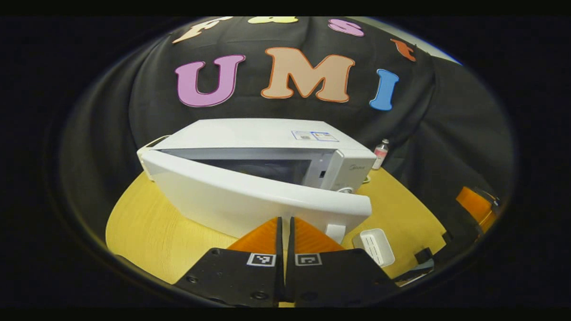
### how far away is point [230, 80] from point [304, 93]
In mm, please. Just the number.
293

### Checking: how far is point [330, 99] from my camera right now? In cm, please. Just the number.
55.0

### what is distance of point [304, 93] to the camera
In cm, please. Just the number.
53.2

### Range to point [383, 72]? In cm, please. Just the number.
45.1

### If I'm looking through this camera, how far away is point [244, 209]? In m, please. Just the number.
0.164

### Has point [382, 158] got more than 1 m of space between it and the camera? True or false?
false

